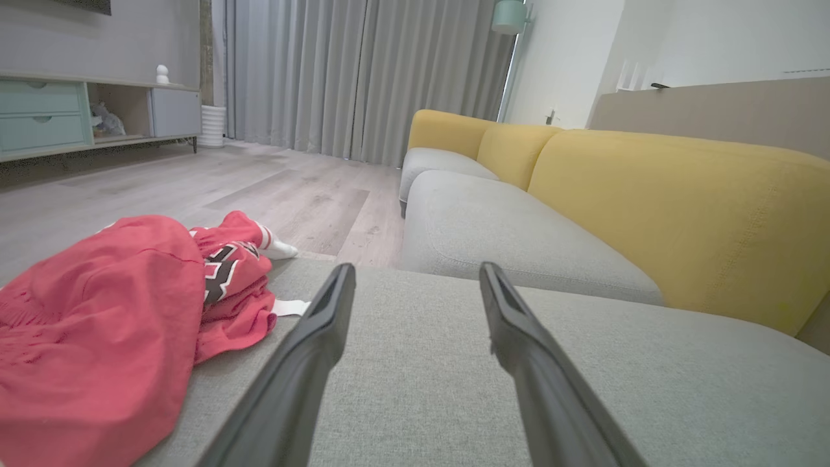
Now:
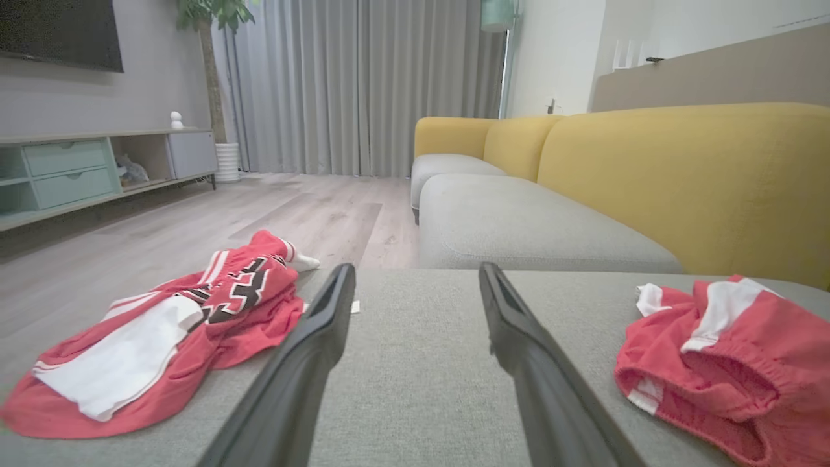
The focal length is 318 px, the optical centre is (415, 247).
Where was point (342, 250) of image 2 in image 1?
[323, 235]
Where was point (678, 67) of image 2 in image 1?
[682, 96]
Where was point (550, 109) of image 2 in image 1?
[549, 119]
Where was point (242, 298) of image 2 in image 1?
[204, 292]
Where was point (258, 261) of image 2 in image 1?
[226, 249]
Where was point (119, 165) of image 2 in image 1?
[94, 113]
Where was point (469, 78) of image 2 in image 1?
[472, 76]
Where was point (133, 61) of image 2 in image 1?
[123, 5]
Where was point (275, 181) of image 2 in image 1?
[260, 153]
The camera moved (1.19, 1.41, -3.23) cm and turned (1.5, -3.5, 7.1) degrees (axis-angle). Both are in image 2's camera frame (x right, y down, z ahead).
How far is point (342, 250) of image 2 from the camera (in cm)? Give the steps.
Same point in image 1: (323, 235)
Lens distortion: small
Corrected for the turn = (323, 235) rotated by (-1.5, 3.5, -7.1) degrees = (343, 254)
Parallax in y = 254 − 250 = 4 px, too small to triangulate
Depth ≈ 154.0 cm
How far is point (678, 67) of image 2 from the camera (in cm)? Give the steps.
Same point in image 1: (682, 96)
Lens distortion: too large to triangulate
Depth ≈ 116.0 cm
